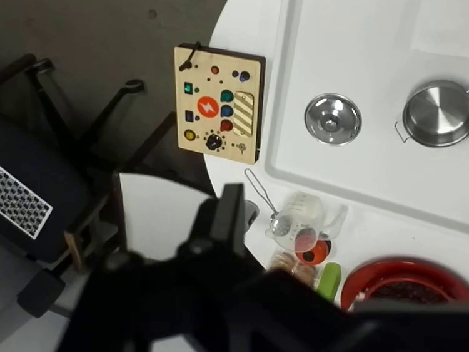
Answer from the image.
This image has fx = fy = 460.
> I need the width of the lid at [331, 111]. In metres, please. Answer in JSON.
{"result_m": 0.092}
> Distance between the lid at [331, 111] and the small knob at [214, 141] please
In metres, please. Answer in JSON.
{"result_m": 0.221}
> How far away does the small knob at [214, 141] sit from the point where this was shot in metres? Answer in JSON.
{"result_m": 0.823}
